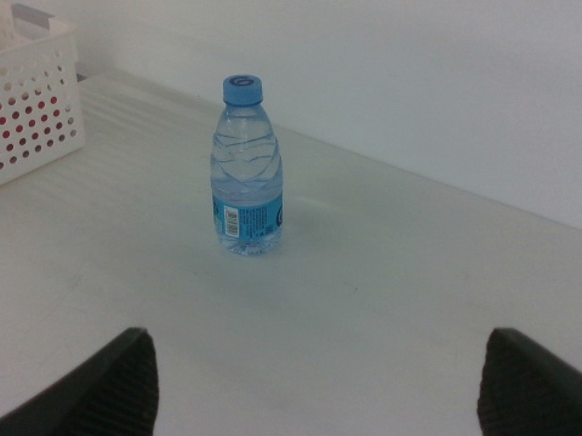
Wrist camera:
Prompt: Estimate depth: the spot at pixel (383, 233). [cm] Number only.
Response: 56.6

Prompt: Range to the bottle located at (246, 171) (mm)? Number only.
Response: 459

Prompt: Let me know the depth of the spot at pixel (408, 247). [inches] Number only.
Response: 21.5

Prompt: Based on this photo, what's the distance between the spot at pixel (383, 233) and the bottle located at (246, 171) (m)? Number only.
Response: 0.179

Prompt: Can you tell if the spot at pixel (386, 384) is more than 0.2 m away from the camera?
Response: Yes.

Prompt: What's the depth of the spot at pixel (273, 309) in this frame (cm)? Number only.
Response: 47.6

